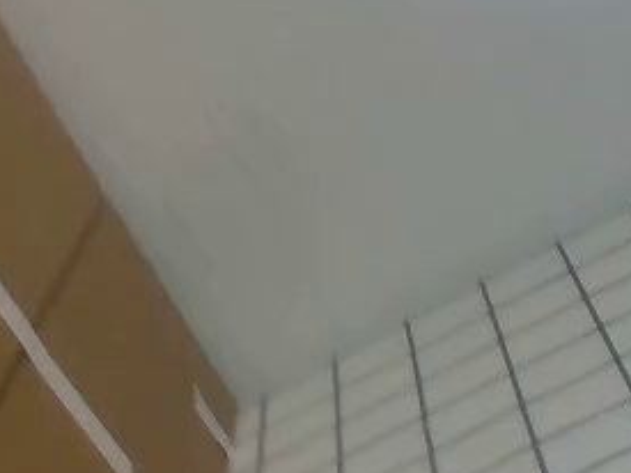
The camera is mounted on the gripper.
depth order point <81, 285> vs point <292, 384> - farther: point <292, 384>
estimated 3D distance, point <76, 88> to point <81, 285> (meters): 0.128
point <69, 354> / point <538, 223> distance (meters): 0.287
point <69, 354> depth (from camera) (meters): 0.605
point <365, 278> ↔ point <292, 384> distance (meters): 0.076
depth at point <361, 370> (meters): 0.759
point <76, 88> camera distance (meters): 0.735
